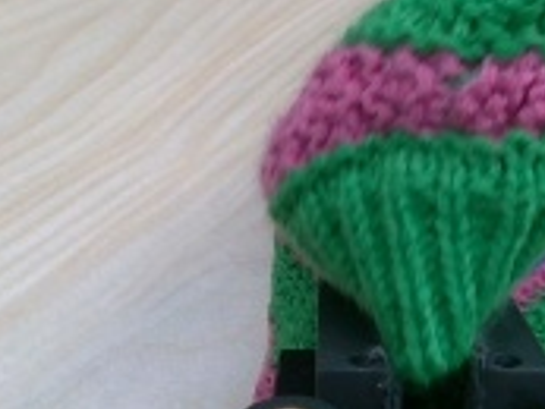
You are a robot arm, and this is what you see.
Input: From the viewpoint of this shot, is the spot at <543, 64> under 60 mm away? Write 1 for yes and 0 for no.
Output: 0
Input: How far does the camera sit from the spot at <351, 328>?
Output: Roughly 89 mm.
Input: Need to know how much deeper the spot at <240, 17> is than the spot at <370, 95>.
Output: Roughly 224 mm.
Input: What's the distance between the spot at <543, 64> and the spot at <351, 328>?
Output: Roughly 42 mm.
